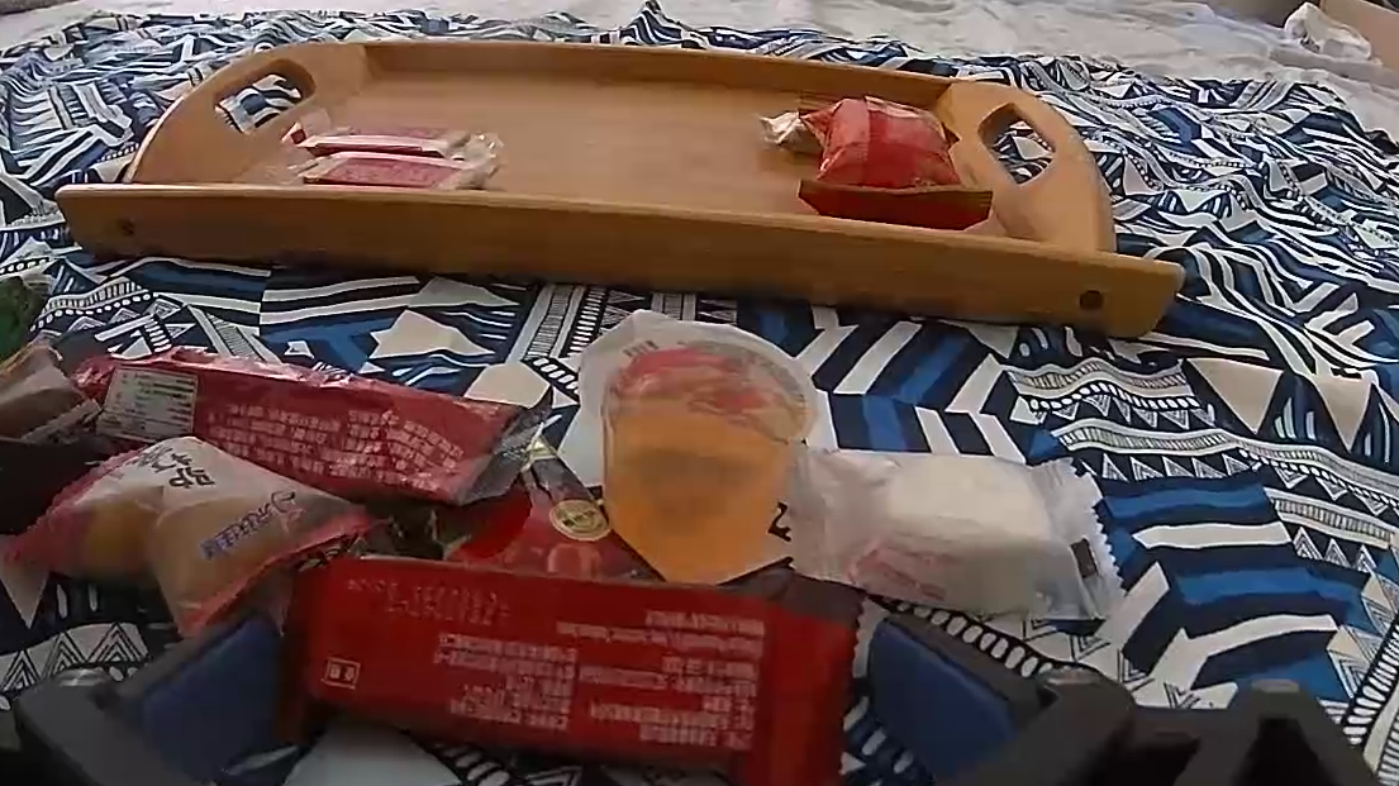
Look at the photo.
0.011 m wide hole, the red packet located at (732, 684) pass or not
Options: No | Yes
No
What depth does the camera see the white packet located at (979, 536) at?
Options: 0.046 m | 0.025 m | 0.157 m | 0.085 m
0.157 m
